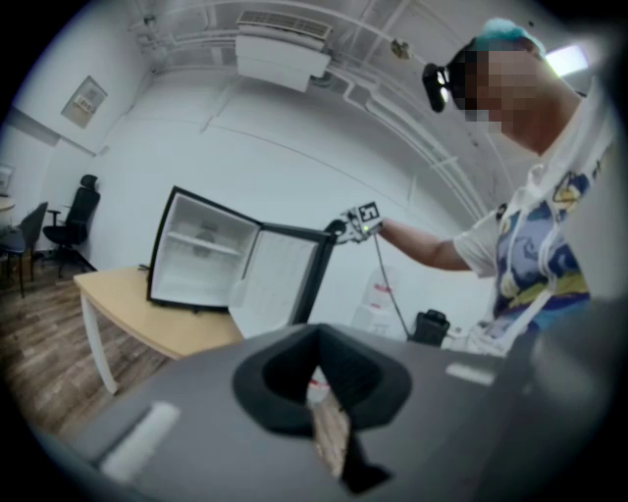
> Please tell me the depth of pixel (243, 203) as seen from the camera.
4.1 feet.
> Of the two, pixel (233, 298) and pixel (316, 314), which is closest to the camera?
Pixel (233, 298).
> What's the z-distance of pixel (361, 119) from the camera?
5.1 feet.
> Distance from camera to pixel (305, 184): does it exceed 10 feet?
No.
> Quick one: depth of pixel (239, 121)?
3.9 feet.
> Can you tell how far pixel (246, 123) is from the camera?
4.0 feet.
